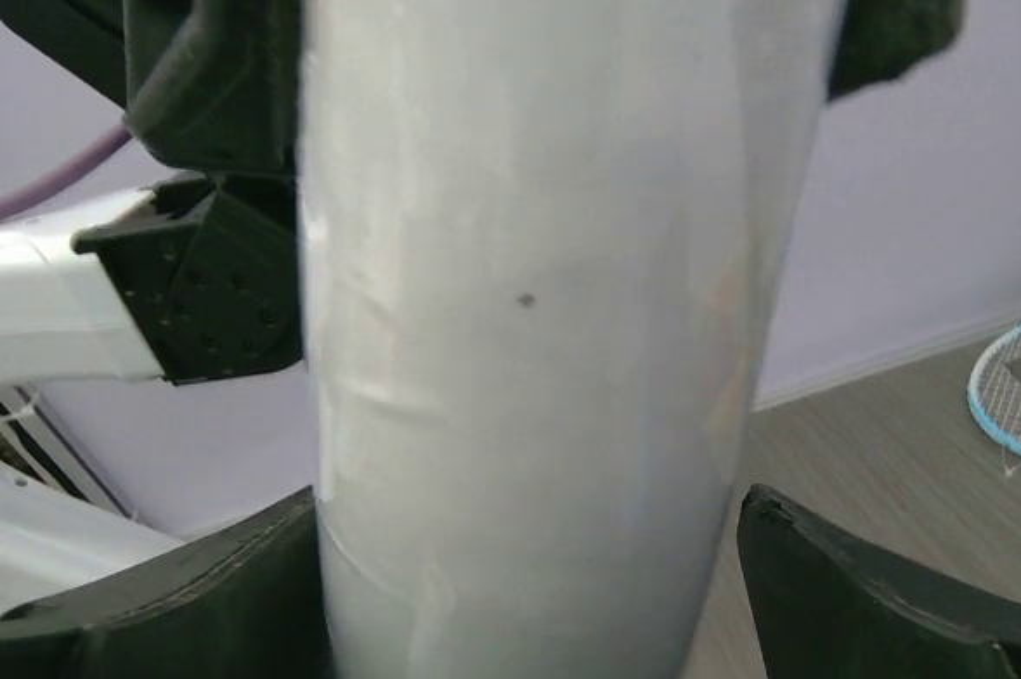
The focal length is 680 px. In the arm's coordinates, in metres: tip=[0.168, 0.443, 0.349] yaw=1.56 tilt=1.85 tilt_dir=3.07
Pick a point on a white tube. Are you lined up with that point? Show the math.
White tube: pixel (548, 189)
Going straight down, the gripper lands: below the picture
Offset right in the picture ≈ 0.018 m
Offset up in the picture ≈ -0.043 m, ignoring height (the point only appears above the landing spot because of the viewpoint)
Picture right, in the arm's axes = (cos(yaw), sin(yaw)) = (cos(1.56), sin(1.56)) = (0.011, 1.000)
Picture up, in the arm's axes = (-sin(yaw), cos(yaw)) = (-1.000, 0.011)
Move = offset right × picture right + offset up × picture up = 0.018 × (0.011, 1.000) + (-0.043) × (-1.000, 0.011) = (0.043, 0.018) m
Target = tip + move = (0.168, 0.443) + (0.043, 0.018) = (0.211, 0.461) m
Distance to move = √(0.043² + 0.018²) = 0.047 m
Lined up (within 0.02 m)? 0.047 ≥ 0.02, so no
